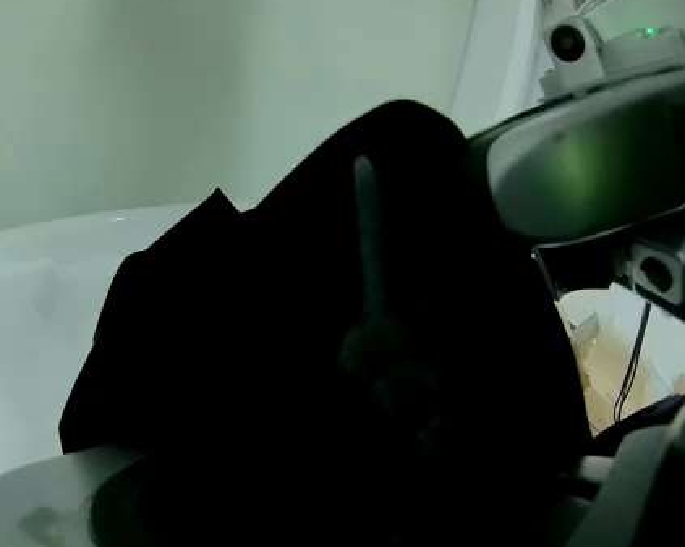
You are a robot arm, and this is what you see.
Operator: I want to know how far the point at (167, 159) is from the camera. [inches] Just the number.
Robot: 13.0
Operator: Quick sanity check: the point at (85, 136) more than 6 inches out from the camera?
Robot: yes
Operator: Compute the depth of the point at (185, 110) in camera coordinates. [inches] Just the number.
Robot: 12.3
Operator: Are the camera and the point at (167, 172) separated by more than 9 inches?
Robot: yes
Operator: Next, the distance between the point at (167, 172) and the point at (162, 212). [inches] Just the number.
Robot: 5.6
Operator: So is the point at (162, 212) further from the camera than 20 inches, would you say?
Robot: no
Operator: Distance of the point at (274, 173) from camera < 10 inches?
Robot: no
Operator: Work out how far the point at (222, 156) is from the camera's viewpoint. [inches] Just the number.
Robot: 15.7
